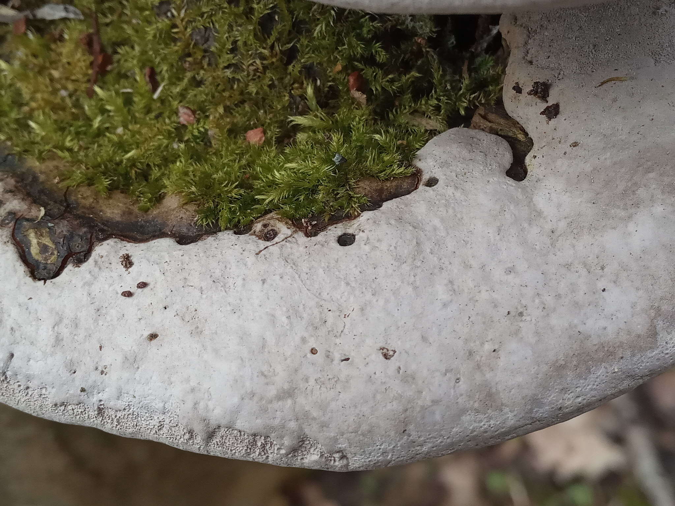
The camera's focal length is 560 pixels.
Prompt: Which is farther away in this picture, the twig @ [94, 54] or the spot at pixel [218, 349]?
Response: the twig @ [94, 54]

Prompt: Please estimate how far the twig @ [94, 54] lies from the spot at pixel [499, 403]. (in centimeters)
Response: ~14.3 centimetres

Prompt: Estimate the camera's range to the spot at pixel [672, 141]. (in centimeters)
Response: ~12.3 centimetres

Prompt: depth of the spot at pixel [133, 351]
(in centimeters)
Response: ~12.4 centimetres

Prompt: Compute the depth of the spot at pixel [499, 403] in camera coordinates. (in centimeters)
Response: ~11.9 centimetres

